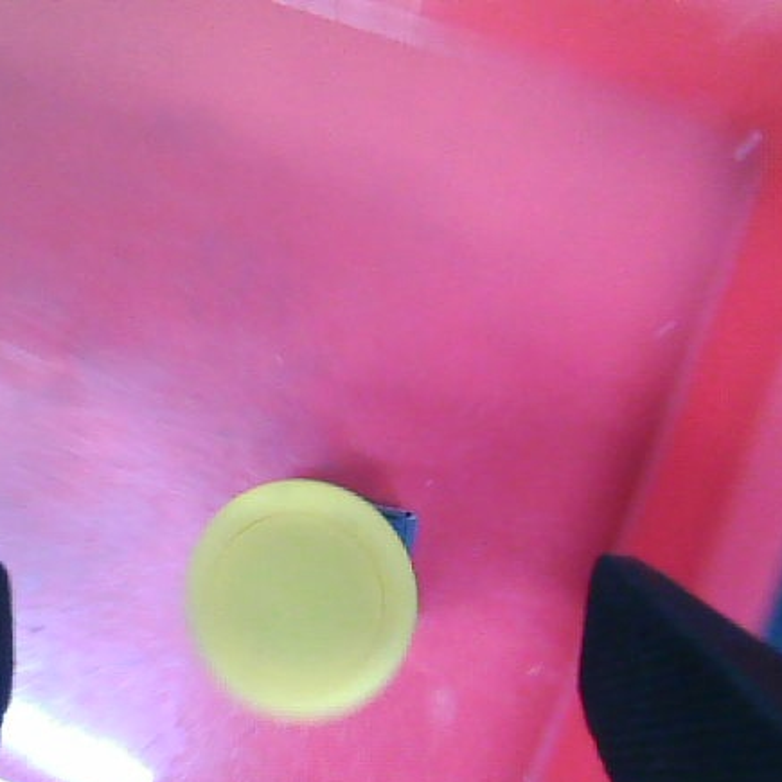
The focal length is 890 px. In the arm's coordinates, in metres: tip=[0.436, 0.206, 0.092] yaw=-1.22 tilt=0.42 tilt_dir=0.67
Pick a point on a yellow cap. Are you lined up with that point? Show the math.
Yellow cap: at (304, 597)
Where the gripper would land: (319, 586)
Offset right in the picture ≈ -0.003 m
Offset up in the picture ≈ -0.002 m
Picture right, in the arm's axes = (cos(yaw), sin(yaw)) = (cos(-1.22), sin(-1.22)) = (0.344, -0.939)
Picture up, in the arm's axes = (-sin(yaw), cos(yaw)) = (0.939, 0.344)
Move = offset right * picture right + offset up * picture up = -0.003 * (0.344, -0.939) + (-0.002) * (0.939, 0.344) = (-0.003, 0.002) m
New position = tip + move = (0.436, 0.206) + (-0.003, 0.002) = (0.433, 0.208) m
Length of the move = sqrt((-0.003)^2 + 0.002^2) = 0.004 m
Lined up (within 0.02 m)? 0.004 < 0.02, so yes
